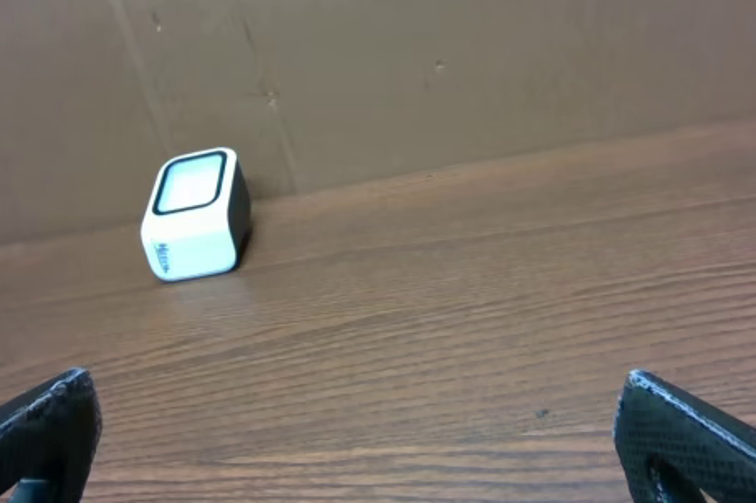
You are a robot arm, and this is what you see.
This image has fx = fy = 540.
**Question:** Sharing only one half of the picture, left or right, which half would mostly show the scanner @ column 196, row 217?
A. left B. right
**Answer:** A

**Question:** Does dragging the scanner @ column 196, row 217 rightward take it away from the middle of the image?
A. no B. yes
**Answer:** A

